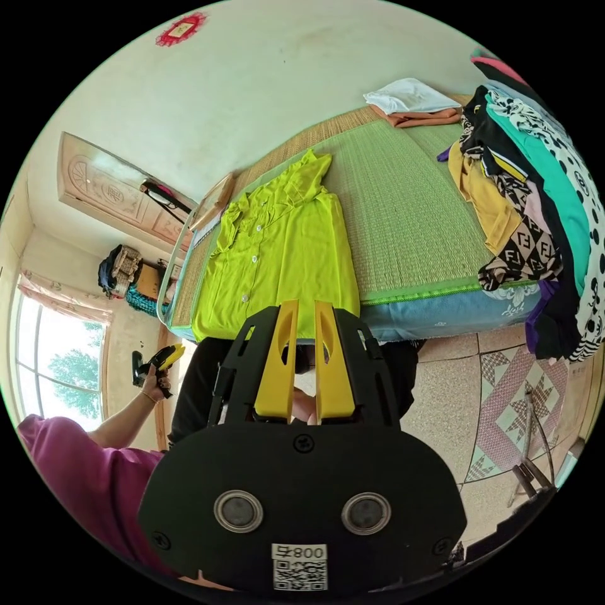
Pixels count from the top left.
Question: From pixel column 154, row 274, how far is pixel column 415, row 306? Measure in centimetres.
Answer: 274.4 cm

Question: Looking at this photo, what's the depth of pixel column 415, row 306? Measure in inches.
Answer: 9.9 in

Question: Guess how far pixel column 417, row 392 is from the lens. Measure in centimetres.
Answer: 58.8 cm

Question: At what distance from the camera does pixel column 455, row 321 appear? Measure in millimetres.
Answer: 248 mm

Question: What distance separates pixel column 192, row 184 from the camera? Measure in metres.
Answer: 0.963 m

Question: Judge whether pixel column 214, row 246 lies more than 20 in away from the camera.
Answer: yes

